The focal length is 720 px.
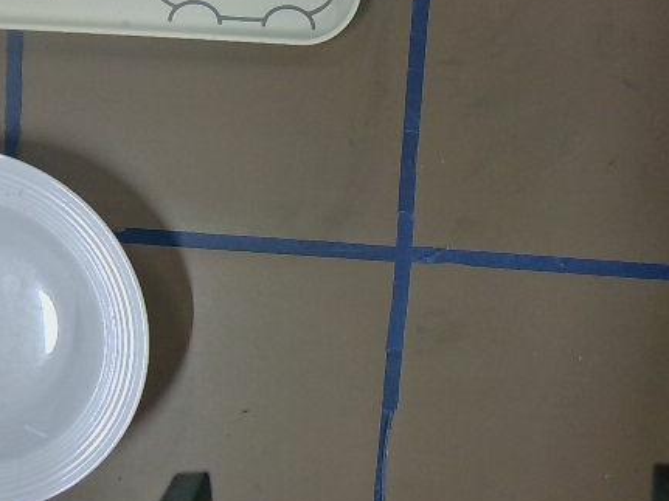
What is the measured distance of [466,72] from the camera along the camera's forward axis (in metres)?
0.427

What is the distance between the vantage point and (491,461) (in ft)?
1.535

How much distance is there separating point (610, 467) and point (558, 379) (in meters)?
0.070

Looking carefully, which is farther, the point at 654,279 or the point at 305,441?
the point at 305,441

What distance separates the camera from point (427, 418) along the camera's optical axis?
466 mm

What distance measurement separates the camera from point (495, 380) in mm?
459

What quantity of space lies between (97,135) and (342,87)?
15.3cm

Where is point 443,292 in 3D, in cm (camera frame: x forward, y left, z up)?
(45.1, -6.9, -2.6)

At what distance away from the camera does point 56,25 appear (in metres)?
0.435

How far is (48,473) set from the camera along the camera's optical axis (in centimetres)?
45.9

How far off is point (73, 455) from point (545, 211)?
0.327 m

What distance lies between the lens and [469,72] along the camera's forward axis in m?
0.427

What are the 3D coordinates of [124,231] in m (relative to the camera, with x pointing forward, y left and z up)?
(0.456, 0.130, 0.012)

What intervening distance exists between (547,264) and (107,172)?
0.279 metres

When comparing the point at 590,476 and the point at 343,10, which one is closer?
the point at 343,10

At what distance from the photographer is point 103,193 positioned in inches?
17.85

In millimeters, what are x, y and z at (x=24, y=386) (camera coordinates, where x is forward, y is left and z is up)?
(469, 195, -86)

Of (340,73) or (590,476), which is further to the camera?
(590,476)

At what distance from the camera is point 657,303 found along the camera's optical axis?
444mm

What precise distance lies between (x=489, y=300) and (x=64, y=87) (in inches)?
11.53

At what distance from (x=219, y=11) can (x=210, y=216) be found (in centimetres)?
12.4
